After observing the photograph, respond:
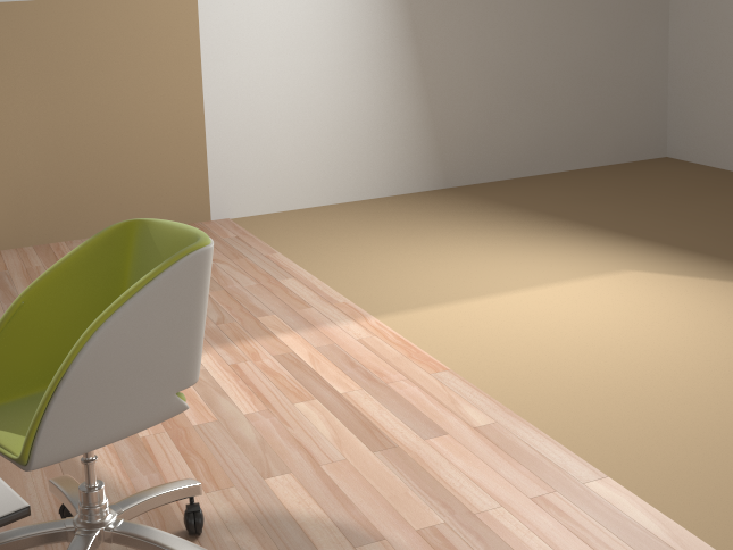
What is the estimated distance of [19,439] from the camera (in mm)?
2153

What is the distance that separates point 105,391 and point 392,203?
12.9 ft

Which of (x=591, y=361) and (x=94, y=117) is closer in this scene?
(x=591, y=361)

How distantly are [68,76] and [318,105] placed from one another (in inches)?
57.7

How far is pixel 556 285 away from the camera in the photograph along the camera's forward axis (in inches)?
176

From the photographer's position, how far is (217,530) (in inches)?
105

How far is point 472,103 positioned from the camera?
6249 millimetres

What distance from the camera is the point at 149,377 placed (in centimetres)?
223

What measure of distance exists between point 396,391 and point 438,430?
1.01 feet

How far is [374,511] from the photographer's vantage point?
8.97ft

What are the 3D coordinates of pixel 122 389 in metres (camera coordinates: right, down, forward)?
(-0.53, 0.25, 2.18)

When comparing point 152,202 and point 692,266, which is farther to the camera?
point 152,202

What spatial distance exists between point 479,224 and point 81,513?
3445 millimetres

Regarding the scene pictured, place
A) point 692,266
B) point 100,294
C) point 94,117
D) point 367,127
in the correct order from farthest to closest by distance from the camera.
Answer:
point 367,127 → point 94,117 → point 692,266 → point 100,294

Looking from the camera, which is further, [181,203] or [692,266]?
[181,203]

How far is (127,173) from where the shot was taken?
5.40m

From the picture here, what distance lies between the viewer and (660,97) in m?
6.89

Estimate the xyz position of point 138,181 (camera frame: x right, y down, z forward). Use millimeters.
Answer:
(-1260, -512, 5437)

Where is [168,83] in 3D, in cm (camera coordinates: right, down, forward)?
(-109, -105, 537)

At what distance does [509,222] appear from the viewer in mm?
5500

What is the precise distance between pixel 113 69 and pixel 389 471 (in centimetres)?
314

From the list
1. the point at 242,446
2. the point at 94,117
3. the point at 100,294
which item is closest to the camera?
the point at 100,294

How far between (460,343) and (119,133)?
2463 millimetres
